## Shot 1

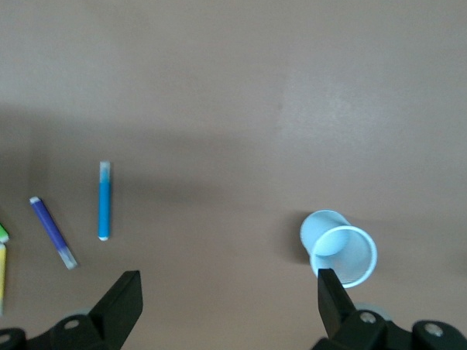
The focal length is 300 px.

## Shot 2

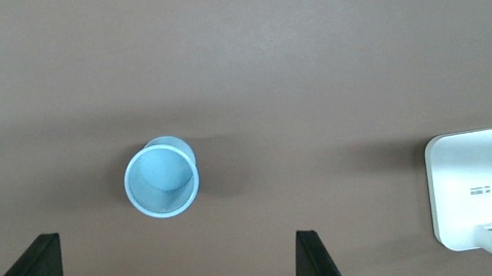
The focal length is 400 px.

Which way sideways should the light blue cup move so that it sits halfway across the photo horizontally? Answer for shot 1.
Left.
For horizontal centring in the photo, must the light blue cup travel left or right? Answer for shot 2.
Right.
